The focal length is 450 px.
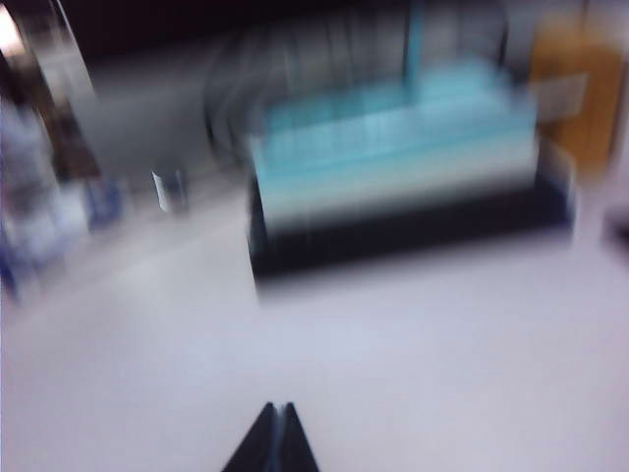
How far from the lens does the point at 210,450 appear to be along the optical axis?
0.296 m

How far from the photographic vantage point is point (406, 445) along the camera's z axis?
0.897 ft

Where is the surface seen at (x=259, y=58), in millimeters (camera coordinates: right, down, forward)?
(-60, -175, 445)

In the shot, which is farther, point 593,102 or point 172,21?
point 593,102

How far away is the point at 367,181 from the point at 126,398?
271 mm

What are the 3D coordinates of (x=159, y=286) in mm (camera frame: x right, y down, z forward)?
(-170, 55, 476)

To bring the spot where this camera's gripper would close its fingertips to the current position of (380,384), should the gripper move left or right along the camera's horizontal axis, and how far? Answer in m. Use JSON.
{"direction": "right", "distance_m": 0.052}

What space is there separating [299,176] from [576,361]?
0.862ft

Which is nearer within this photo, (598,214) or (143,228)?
(598,214)

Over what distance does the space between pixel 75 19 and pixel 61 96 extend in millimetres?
336

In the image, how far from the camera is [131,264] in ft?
1.735

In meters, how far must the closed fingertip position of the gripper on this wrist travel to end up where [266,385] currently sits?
0.251

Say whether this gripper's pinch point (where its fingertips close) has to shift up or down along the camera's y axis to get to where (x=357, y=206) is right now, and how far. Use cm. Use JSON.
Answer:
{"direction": "up", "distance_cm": 6.4}

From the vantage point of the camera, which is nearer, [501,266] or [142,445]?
[142,445]

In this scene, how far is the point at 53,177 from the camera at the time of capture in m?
0.688

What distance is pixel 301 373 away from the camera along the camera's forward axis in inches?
13.29

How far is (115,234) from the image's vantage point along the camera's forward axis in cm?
60.5

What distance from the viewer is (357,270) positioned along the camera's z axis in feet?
1.347

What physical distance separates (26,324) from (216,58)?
13.01 inches

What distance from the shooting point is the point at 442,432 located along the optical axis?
0.277 m

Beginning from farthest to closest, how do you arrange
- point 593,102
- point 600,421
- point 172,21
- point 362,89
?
point 362,89, point 593,102, point 172,21, point 600,421

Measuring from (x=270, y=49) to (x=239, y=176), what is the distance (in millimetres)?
246

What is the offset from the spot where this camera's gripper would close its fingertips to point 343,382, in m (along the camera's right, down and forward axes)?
(0.026, 0.069, 0.227)

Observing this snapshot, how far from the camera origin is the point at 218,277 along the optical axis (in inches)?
18.51

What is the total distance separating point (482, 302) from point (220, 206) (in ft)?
1.255

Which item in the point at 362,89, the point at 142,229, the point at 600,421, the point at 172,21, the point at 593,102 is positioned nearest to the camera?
the point at 600,421

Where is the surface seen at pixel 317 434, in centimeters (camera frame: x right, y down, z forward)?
(-0.1, 13.0, 29.1)
